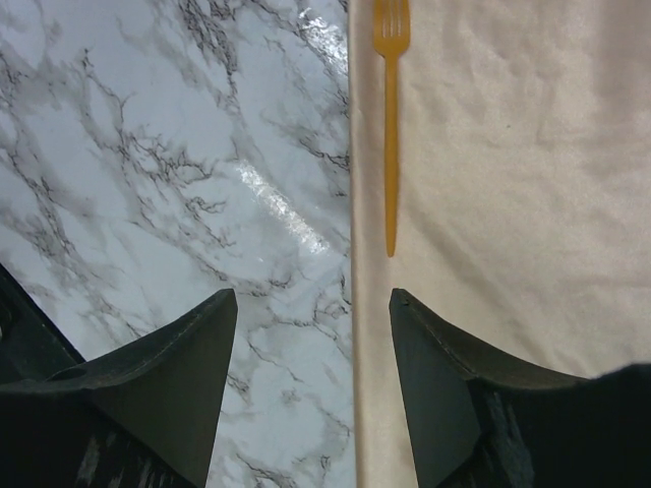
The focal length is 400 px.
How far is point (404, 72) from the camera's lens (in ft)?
0.84

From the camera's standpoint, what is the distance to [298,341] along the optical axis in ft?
1.02

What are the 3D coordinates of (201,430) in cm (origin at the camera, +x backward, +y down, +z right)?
(-10.8, 5.0, -3.4)

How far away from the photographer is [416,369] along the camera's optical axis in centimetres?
10.6

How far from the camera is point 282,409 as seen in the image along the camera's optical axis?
1.068ft

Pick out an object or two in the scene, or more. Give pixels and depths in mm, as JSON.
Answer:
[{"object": "fork", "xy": [389, 123], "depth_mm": 260}]

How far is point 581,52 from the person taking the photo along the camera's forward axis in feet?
0.75

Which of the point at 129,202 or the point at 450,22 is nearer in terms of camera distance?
the point at 450,22

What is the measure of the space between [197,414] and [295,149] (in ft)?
0.70

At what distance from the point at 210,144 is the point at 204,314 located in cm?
21.7

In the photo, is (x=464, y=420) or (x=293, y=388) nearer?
(x=464, y=420)

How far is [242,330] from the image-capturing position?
0.32 metres

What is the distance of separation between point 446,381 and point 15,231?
434 millimetres

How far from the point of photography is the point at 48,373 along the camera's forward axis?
1.274 ft

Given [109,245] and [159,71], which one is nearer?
[159,71]

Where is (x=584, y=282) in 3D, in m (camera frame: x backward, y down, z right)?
(-0.250, 0.023, 0.162)

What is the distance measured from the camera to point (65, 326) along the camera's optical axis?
1.229 feet

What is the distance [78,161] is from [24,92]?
0.256 ft
